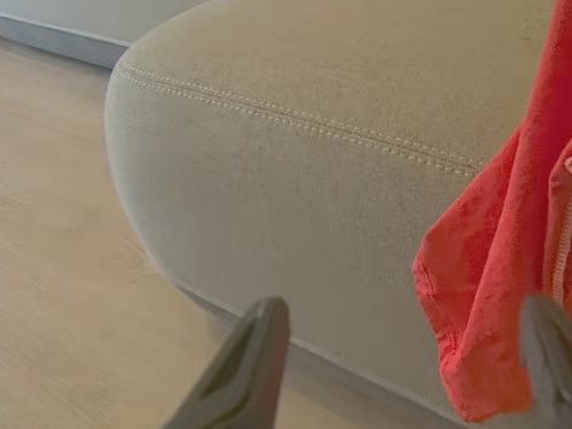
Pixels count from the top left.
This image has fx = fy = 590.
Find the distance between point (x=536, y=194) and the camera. Maybe 26.3 centimetres.
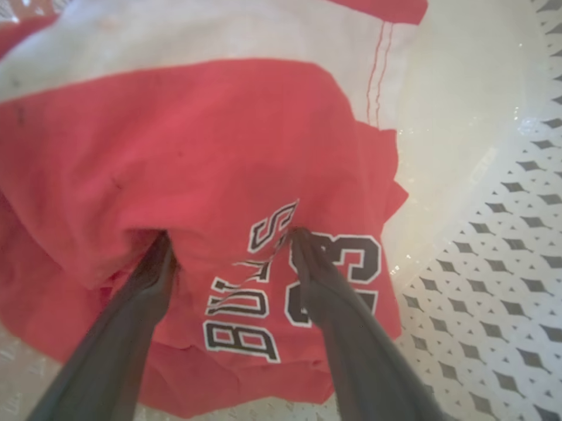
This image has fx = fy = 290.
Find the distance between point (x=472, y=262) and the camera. Maybe 15.7 centimetres.
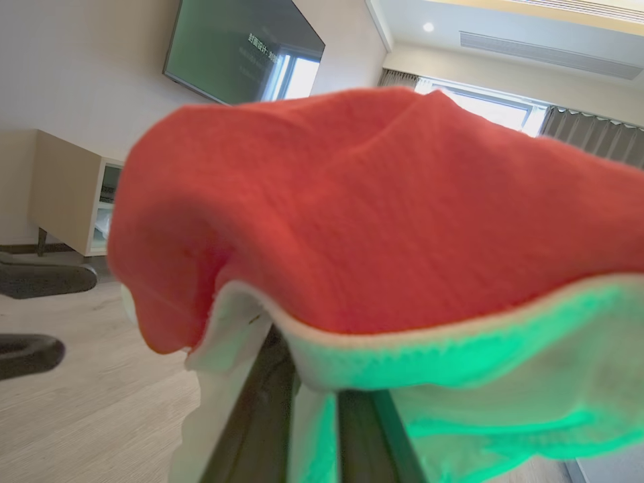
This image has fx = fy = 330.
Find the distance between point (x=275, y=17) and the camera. Maybe 185.6 centimetres.
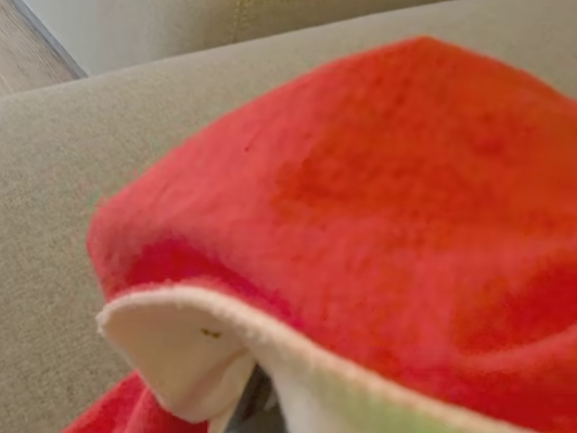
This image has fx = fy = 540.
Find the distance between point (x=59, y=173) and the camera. Maybe 26.2 centimetres.
